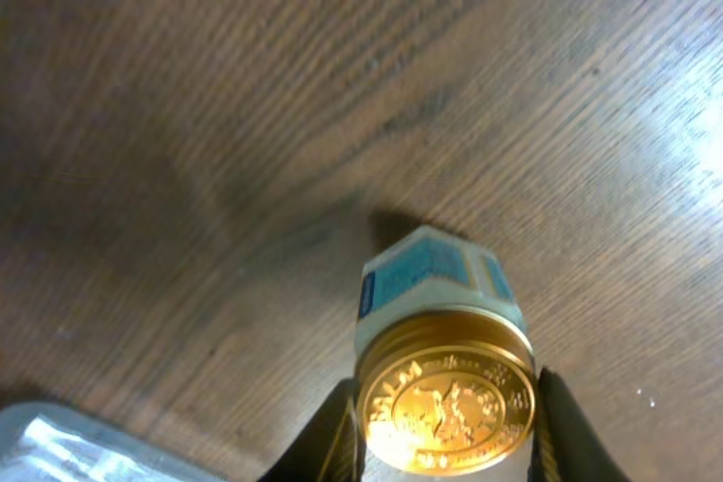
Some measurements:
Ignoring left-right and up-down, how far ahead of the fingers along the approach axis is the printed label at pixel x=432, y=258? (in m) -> approx. 0.025 m
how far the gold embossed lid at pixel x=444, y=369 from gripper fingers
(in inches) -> approx. 0.7 in
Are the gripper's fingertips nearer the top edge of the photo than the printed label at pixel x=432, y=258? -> no
